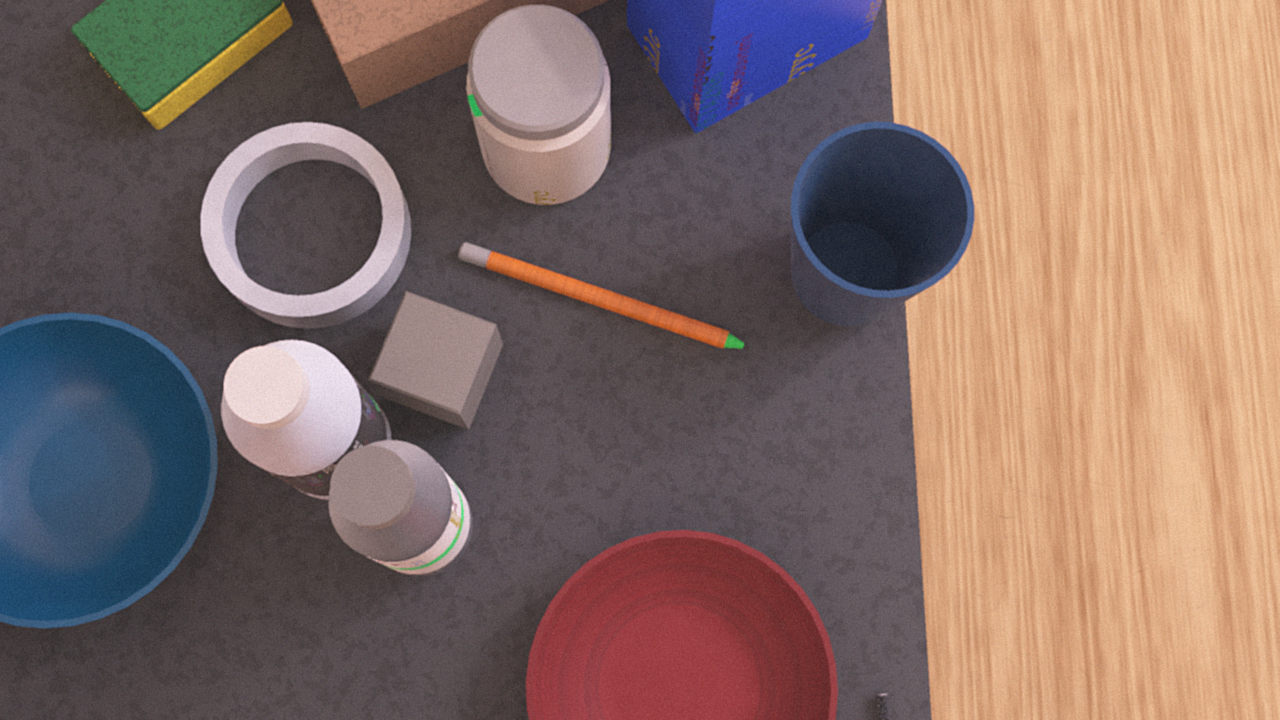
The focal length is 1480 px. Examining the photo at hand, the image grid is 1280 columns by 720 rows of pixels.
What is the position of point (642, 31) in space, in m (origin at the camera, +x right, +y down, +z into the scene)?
(0.001, -0.161, 0.726)

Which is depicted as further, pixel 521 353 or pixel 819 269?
pixel 521 353

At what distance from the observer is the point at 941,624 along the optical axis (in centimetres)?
141.8

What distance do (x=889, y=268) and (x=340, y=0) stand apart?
29.0 centimetres

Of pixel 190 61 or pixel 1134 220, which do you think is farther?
pixel 1134 220

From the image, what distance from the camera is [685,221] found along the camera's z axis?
2.391ft

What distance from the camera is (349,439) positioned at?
611 mm

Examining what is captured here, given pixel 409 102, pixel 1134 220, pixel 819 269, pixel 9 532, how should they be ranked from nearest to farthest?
pixel 819 269, pixel 9 532, pixel 409 102, pixel 1134 220

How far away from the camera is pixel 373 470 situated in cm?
55.3

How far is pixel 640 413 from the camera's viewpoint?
2.324 feet

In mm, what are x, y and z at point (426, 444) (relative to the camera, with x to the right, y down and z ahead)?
(-102, 40, 704)

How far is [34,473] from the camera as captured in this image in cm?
69.4

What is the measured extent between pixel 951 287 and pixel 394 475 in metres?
1.026

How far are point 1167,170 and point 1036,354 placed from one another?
242 mm

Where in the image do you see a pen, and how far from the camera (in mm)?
[599, 297], 711 mm

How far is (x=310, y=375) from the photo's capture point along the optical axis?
1.917 ft

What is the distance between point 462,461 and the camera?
0.702 meters

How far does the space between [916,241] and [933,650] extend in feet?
2.653
